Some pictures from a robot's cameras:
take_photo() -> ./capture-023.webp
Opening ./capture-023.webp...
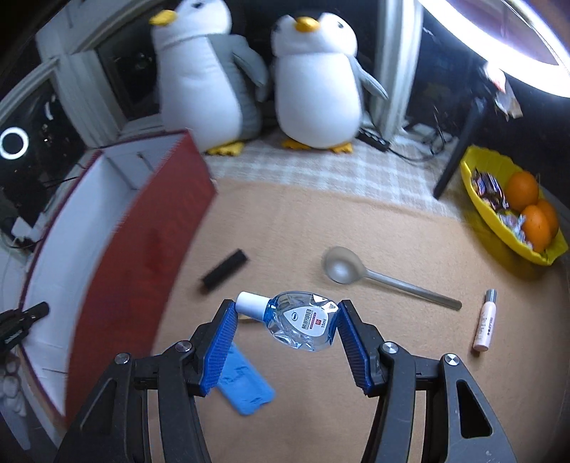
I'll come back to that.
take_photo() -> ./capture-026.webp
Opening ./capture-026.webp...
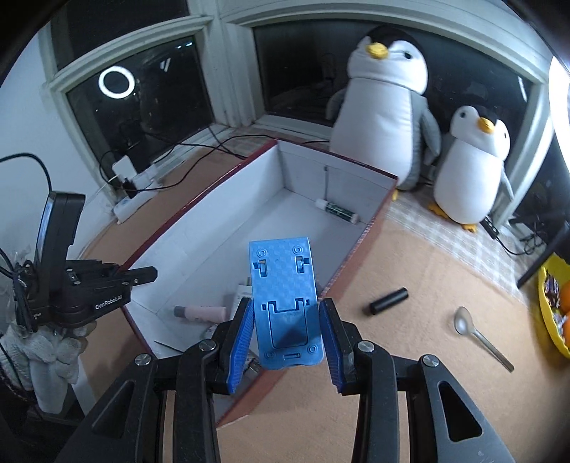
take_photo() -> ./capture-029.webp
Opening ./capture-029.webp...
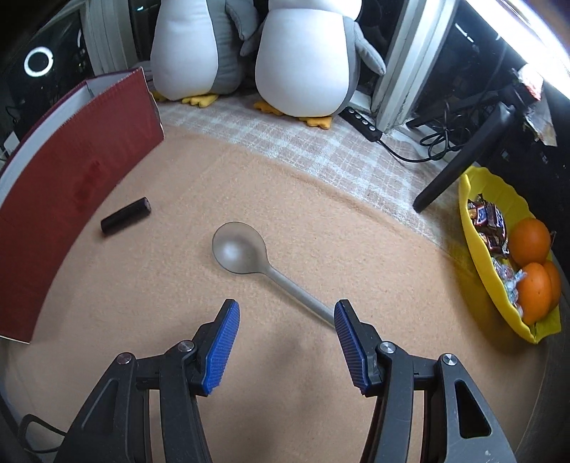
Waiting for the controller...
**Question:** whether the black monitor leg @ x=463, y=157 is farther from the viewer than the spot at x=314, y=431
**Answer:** yes

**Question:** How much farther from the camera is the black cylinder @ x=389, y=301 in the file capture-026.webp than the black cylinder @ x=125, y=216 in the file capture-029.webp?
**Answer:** 8.3 cm

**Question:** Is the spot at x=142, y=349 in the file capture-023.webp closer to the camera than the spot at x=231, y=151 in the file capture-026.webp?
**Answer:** yes

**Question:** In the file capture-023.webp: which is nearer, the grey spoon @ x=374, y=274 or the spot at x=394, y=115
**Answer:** the grey spoon @ x=374, y=274

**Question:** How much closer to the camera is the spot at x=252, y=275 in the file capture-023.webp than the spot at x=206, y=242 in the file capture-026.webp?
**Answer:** 8.0 cm

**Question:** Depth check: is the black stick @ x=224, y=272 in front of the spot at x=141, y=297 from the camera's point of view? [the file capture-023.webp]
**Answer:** no

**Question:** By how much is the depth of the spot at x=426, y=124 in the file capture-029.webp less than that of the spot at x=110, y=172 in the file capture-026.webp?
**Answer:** 12.4 cm

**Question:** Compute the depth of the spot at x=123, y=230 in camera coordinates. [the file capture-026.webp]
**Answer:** 38.2 cm

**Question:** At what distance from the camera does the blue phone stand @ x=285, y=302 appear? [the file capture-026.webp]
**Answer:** 11.6 cm

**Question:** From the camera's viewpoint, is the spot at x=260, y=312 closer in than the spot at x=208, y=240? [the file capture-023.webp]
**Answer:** yes

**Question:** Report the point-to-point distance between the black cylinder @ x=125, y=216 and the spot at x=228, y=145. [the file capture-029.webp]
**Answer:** 12.9 cm

